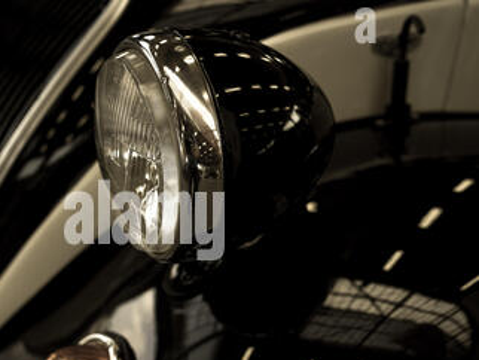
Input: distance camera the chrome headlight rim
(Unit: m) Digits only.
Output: 0.862
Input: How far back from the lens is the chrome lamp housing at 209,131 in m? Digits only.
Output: 0.863
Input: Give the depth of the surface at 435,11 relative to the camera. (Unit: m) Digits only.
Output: 1.141
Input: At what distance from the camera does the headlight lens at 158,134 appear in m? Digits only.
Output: 0.878
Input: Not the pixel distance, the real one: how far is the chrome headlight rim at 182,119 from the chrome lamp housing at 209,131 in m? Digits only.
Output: 0.024
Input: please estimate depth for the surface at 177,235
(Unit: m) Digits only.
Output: 0.898
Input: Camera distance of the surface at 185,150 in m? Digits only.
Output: 0.863
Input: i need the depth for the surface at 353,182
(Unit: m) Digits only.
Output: 1.049
